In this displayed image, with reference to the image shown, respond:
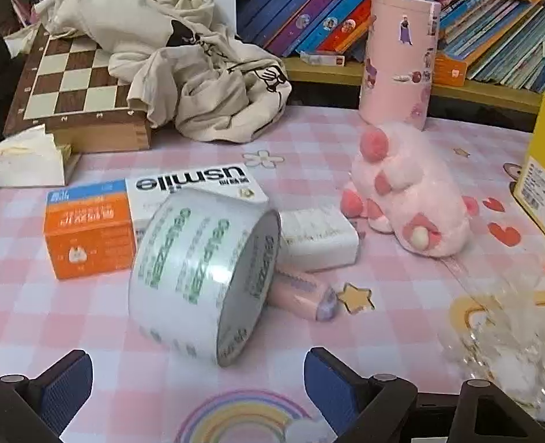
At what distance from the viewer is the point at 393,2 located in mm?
417

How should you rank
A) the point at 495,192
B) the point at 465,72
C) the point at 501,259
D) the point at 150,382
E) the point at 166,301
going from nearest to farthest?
the point at 166,301 → the point at 150,382 → the point at 501,259 → the point at 495,192 → the point at 465,72

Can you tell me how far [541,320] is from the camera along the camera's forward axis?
10.30 inches

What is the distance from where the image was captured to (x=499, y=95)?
23.01 inches

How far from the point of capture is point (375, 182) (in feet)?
0.985

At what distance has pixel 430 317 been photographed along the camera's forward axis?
0.259 meters

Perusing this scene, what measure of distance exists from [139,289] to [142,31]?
0.296 meters

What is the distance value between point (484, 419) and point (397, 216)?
0.729 ft

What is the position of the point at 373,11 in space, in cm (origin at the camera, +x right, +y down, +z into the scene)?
(12.3, -24.0, 44.5)

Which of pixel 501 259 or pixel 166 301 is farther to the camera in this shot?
pixel 501 259

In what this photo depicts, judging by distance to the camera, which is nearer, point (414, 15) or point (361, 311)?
point (361, 311)

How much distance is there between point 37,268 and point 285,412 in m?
0.193

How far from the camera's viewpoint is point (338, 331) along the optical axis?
24.4cm

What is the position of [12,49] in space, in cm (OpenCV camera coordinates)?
(-30.5, -21.8, 42.5)

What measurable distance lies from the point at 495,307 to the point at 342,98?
0.406 metres

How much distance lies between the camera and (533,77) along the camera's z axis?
630 millimetres

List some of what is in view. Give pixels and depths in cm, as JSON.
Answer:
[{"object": "tape roll", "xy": [203, 276], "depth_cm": 17.3}]

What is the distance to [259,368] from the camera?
0.717 feet
